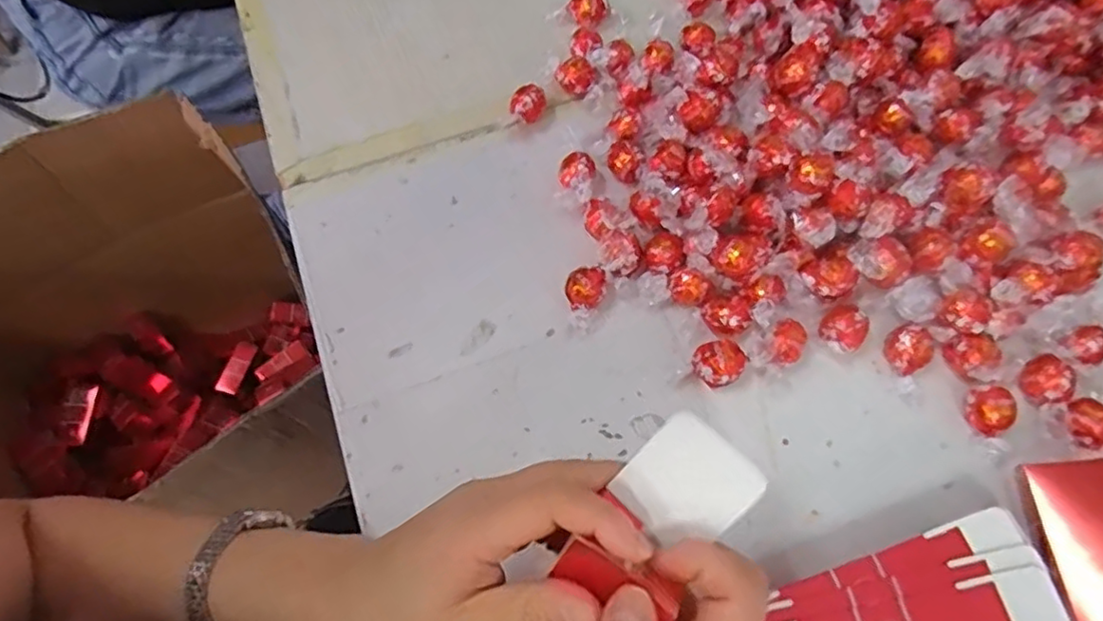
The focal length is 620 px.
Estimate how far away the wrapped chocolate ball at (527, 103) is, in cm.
49.8
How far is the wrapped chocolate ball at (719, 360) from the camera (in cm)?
40.6
